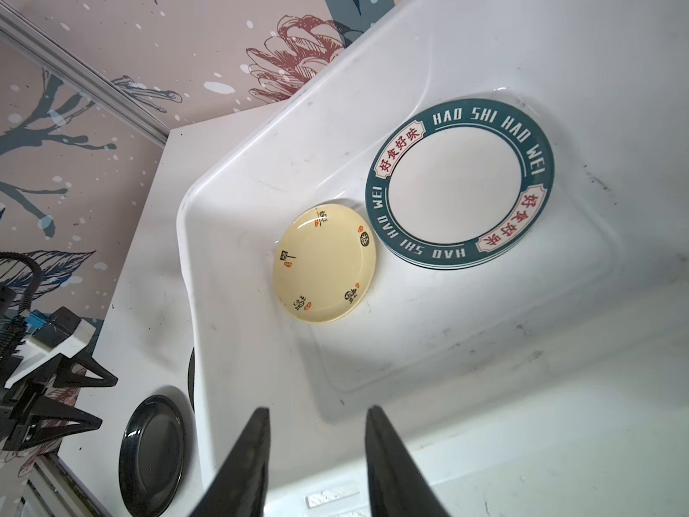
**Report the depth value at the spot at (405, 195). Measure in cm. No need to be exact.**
35

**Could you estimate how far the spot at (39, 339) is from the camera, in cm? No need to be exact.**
29

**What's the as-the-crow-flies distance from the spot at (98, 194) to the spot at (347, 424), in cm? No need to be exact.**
71

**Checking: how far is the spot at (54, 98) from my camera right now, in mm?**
534

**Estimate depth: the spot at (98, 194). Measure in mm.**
615

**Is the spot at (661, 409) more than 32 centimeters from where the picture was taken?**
No

